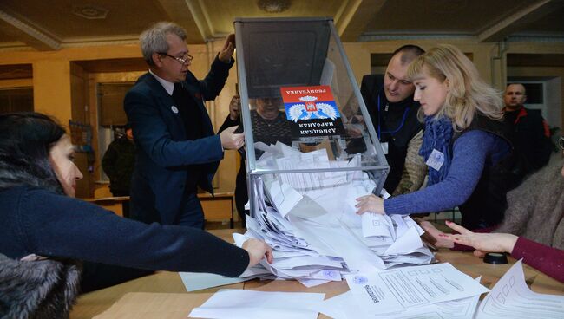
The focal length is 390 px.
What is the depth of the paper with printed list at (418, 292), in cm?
73.1
